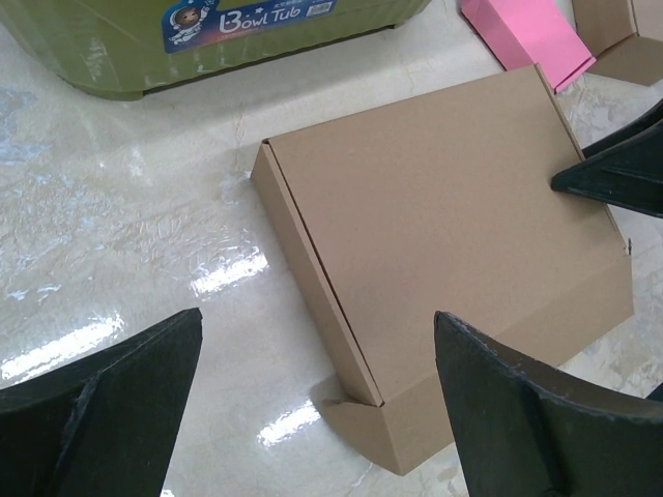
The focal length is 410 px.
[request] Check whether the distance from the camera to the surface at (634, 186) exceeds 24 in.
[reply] No.
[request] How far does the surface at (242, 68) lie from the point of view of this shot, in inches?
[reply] The camera is 12.8 in from the surface at (242, 68).
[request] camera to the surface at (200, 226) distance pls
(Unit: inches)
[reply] Close to 11.5 in.
